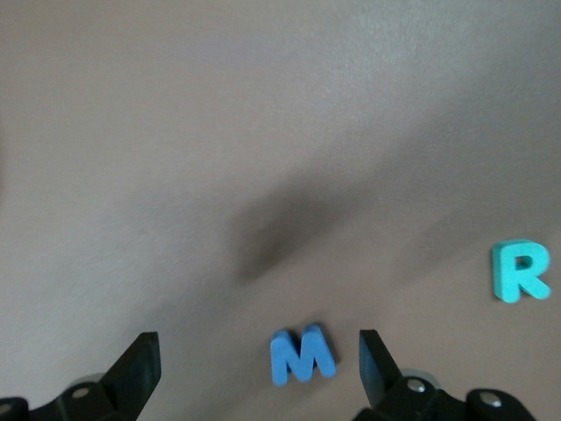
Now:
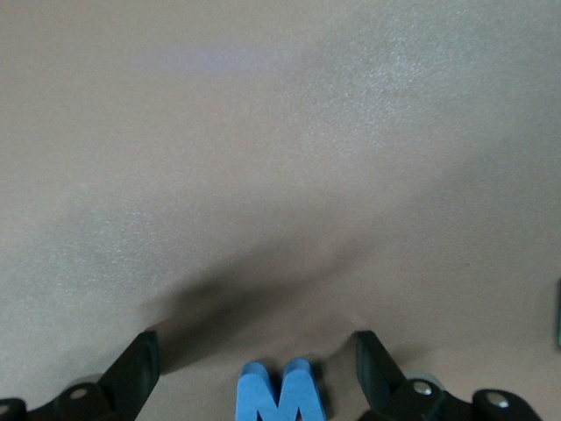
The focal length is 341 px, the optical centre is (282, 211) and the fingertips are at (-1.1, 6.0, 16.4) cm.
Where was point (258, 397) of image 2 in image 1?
[286, 352]
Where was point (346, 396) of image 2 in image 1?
[348, 346]
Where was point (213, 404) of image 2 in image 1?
[255, 362]
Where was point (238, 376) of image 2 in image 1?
[270, 340]
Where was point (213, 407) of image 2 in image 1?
[255, 363]
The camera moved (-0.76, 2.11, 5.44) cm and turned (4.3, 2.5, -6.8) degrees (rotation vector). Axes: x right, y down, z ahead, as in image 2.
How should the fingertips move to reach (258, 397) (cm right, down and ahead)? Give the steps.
Match in image 1: (286, 352)
Lens distortion: small
Without the rotation = (286, 352) rotated by (-4.3, -2.5, 6.8) degrees = (252, 382)
Parallax in y = 382 − 397 = -15 px
Pixels from centre = 382 − 211 = 171 px
Depth = (focal length × move down − pixels from centre × move ahead) / parallax = (341 × 2.11 − 171 × 5.44) / (-15) = (719.51 − 930.24) / (-15) = -210.73 / (-15) = 14.0 cm
Right of the camera = (x − centre x) × depth / focal length = (258 − 282) × 14.0 / 341 = -1.0 cm
Down from the camera = (y − centre y) × depth / focal length = (397 − 211) × 14.0 / 341 = 7.6 cm
Offset = (right, down, depth) − fingertips = (-1.0, 7.6, 14.0) − (-1.1, 6.0, 16.4) = (0.1, 1.6, -2.4) cm
Between the fingers? maybe
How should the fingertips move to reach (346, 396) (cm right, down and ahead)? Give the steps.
Match in image 1: (348, 346)
Lens distortion: small
Without the rotation = (348, 346) rotated by (-4.3, -2.5, 6.8) degrees = (316, 382)
Parallax in x = 316 − 346 = -30 px
Pixels from centre = 316 − 282 = 34 px
Depth = (focal length × move right − pixels from centre × move ahead) / parallax = (341 × (-0.76) − 34 × 5.44) / (-30) = (-259.16 − 184.96) / (-30) = -444.12 / (-30) = 14.8 cm
Right of the camera = (x − centre x) × depth / focal length = (346 − 282) × 14.8 / 341 = 2.8 cm
Down from the camera = (y − centre y) × depth / focal length = (396 − 211) × 14.8 / 341 = 8.0 cm
Offset = (right, down, depth) − fingertips = (2.8, 8.0, 14.8) − (-1.1, 6.0, 16.4) = (3.9, 2.0, -1.6) cm
Between the fingers? no
